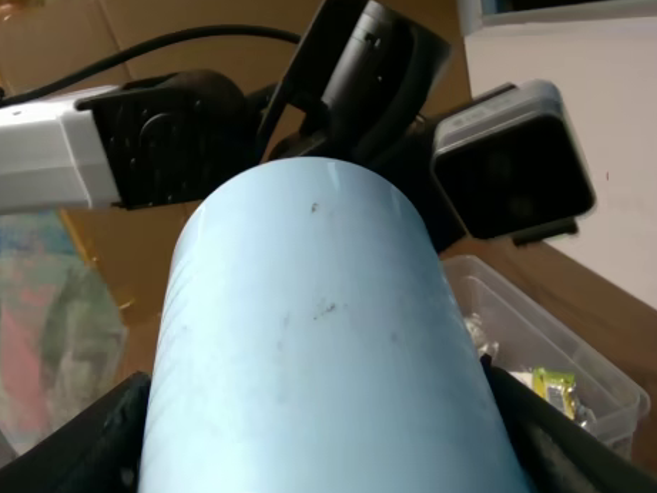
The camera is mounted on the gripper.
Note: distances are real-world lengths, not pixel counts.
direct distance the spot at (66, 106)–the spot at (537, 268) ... 74.2 centimeters.
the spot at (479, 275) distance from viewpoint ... 66.7 centimeters.
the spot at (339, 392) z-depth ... 6.6 centimeters.
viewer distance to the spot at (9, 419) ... 100.7 centimeters.
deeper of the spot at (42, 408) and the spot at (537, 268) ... The spot at (42, 408).
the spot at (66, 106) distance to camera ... 20.4 centimeters.
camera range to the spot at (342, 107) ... 21.5 centimeters.
